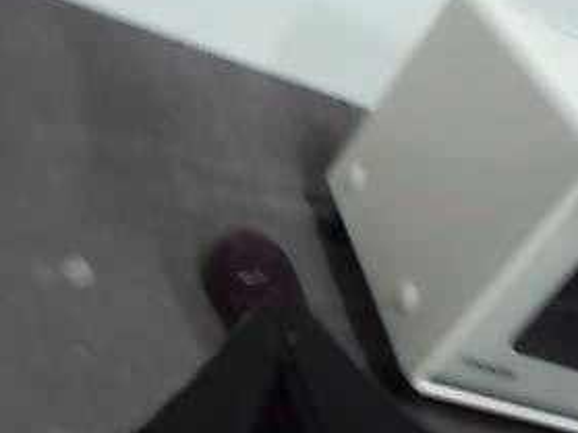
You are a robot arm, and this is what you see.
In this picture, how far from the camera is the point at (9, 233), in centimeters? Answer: Maybe 49.7 cm.
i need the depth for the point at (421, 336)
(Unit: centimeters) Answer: Roughly 53.0 cm.
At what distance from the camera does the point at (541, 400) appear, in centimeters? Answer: The point at (541, 400) sits about 56.4 cm away.
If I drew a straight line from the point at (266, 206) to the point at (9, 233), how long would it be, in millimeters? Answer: About 208 mm, straight-line.
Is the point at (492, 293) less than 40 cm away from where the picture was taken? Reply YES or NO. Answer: NO
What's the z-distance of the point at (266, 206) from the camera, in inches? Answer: About 25.9 in.
